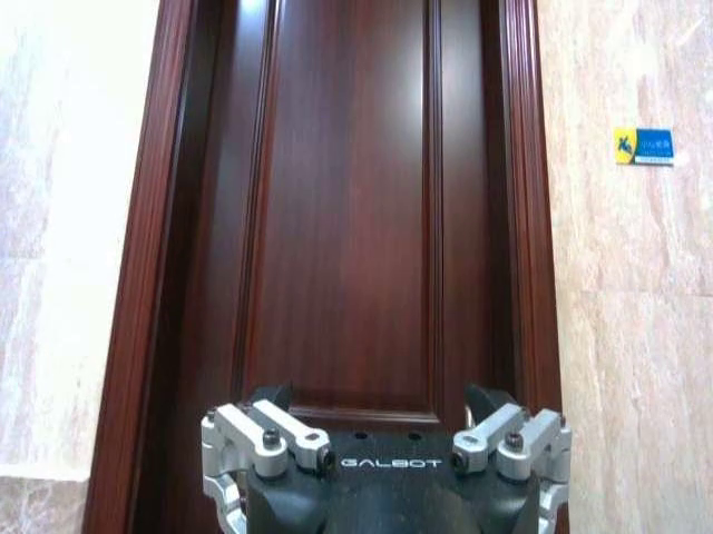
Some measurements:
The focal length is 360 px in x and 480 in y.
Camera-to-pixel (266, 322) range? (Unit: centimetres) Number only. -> 76.7
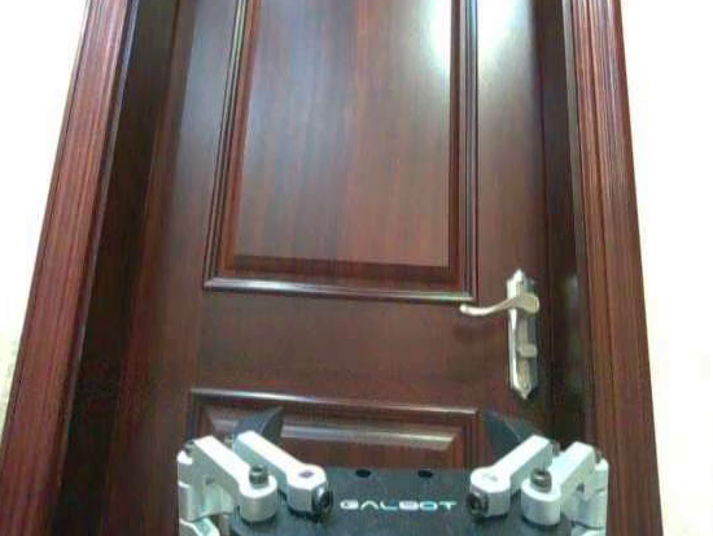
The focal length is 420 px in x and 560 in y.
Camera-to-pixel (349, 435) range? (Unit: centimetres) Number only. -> 61.4
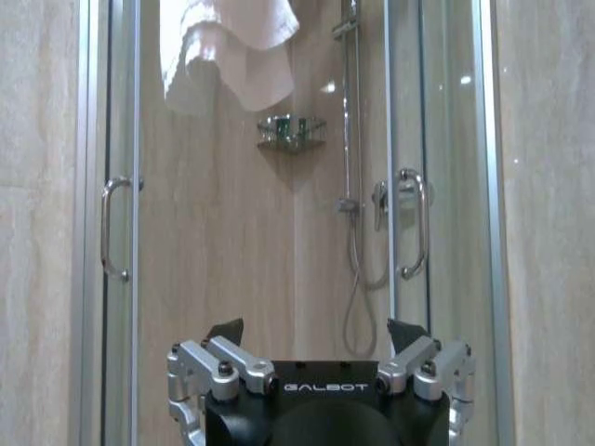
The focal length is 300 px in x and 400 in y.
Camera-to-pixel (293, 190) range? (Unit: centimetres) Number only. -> 141.6
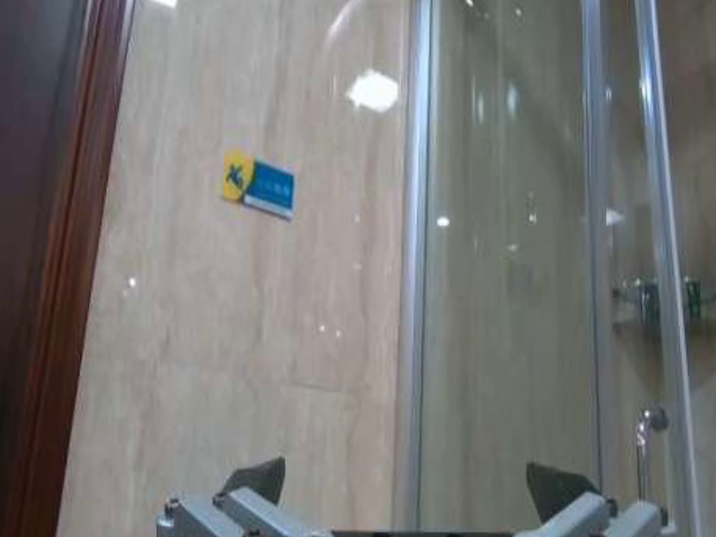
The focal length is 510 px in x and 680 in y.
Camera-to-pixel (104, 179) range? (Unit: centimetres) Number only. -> 71.4
